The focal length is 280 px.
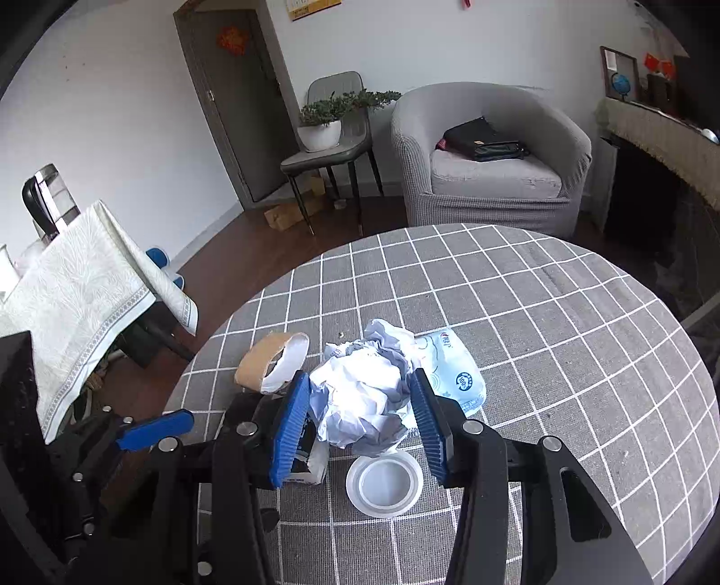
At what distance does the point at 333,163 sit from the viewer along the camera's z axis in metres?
1.112

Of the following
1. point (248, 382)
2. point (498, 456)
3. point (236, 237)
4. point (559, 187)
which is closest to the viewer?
point (498, 456)

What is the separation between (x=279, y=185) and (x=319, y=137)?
4.721 ft

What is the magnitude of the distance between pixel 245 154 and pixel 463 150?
1891mm

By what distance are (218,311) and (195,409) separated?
1.130m

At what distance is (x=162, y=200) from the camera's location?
148.8 cm

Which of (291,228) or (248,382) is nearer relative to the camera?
(248,382)

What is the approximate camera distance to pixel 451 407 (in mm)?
86

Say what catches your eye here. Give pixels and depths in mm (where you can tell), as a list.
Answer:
- white plastic lid (385, 484): 126 mm
- crumpled white paper ball (360, 396): 113 mm
- light blue tissue pack (458, 373): 146 mm
- white cloth (76, 296)

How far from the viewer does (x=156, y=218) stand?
148.7 centimetres

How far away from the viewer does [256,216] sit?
6.472 ft

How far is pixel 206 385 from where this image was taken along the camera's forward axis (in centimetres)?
20.4

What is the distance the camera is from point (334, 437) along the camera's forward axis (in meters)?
0.112

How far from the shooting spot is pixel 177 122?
4.512 ft

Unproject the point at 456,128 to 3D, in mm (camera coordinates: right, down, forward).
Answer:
(438, -785, 1004)

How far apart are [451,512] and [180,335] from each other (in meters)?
1.376

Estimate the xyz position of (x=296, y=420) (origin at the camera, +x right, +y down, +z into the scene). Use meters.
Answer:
(-0.023, 0.043, 0.094)

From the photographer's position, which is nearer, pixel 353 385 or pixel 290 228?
pixel 353 385
